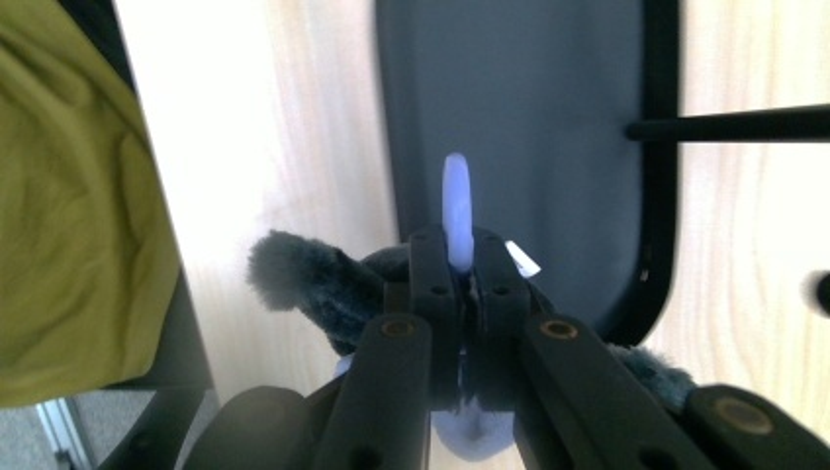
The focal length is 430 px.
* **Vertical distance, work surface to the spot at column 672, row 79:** 2.7 cm
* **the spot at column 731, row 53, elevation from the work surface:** 0.0 cm
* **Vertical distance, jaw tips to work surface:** 15.7 cm
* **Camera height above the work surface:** 26.4 cm
